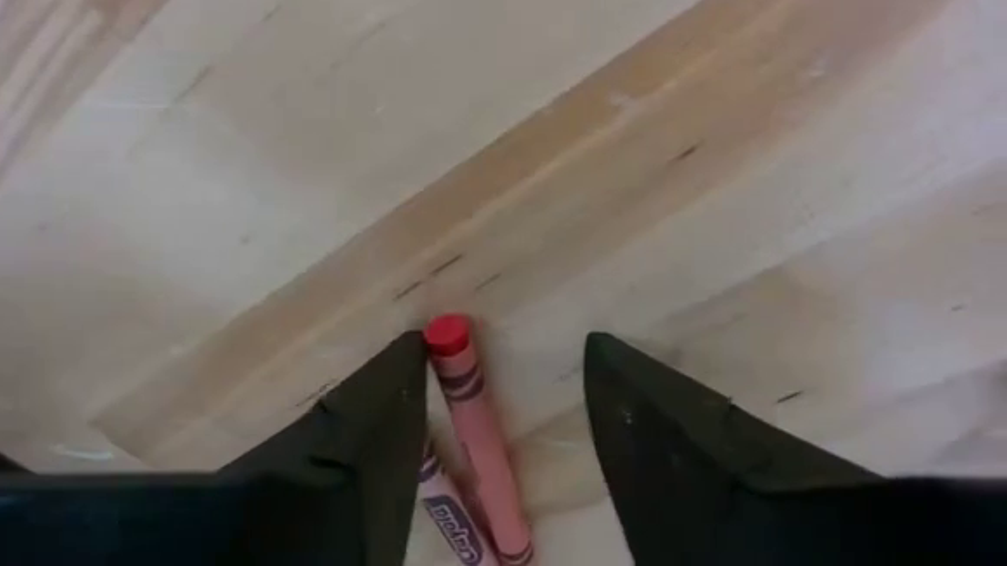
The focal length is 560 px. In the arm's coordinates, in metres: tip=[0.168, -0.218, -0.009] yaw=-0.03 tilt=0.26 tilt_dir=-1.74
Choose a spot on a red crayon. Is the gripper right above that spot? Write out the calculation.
Red crayon: pixel (474, 436)
Spot straight below the gripper: (508, 356)
Offset right in the picture ~ -0.007 m
Offset up in the picture ~ -0.014 m
Picture right, in the arm's axes = (cos(yaw), sin(yaw)) = (cos(-0.03), sin(-0.03)) = (1.000, -0.030)
Picture up, in the arm's axes = (-sin(yaw), cos(yaw)) = (0.030, 1.000)
Move = offset right * picture right + offset up * picture up = -0.007 * (1.000, -0.030) + (-0.014) * (0.030, 1.000) = (-0.007, -0.014) m
Goal = tip + move = (0.168, -0.218) + (-0.007, -0.014) = (0.161, -0.232) m
Distance to move = sqrt((-0.007)**2 + (-0.014)**2) = 0.016 m
Lined up (within 0.02 m)? 0.016 < 0.02, so yes
